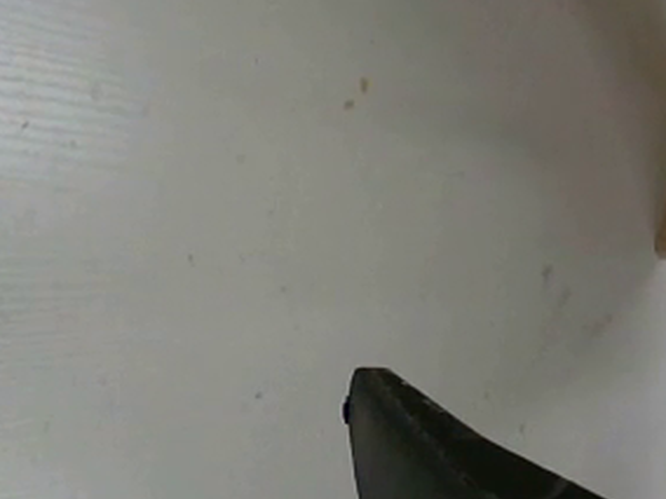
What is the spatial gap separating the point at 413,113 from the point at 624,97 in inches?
9.88

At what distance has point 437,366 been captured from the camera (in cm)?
51.1

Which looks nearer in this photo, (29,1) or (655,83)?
(29,1)

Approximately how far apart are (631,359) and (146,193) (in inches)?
18.33

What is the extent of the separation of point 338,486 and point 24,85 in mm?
248

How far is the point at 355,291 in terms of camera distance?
17.92 inches

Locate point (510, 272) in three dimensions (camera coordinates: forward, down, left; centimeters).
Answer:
(56.7, 1.5, -10.4)

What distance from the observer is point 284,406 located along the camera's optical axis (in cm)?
41.9

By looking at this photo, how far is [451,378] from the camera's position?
522mm

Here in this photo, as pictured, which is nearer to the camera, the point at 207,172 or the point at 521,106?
the point at 207,172

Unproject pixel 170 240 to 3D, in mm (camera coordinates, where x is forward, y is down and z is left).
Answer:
(364, -4, 66)

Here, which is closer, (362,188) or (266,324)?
(266,324)

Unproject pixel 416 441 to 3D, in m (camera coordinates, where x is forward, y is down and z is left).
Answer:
(0.111, 0.023, -0.010)

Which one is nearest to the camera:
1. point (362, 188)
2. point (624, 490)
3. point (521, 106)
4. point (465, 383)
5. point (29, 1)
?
point (29, 1)

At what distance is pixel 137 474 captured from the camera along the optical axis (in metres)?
0.35

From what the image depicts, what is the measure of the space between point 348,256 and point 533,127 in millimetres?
190

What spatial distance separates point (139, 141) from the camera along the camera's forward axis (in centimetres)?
35.1

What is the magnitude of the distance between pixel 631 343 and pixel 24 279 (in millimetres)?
510

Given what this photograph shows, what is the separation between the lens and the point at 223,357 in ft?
1.28

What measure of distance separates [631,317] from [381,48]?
1.114 ft

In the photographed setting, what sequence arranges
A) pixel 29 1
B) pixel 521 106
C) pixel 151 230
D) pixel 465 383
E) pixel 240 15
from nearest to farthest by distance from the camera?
pixel 29 1 < pixel 151 230 < pixel 240 15 < pixel 465 383 < pixel 521 106

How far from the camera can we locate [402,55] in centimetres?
47.8

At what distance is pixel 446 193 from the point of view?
0.51 meters
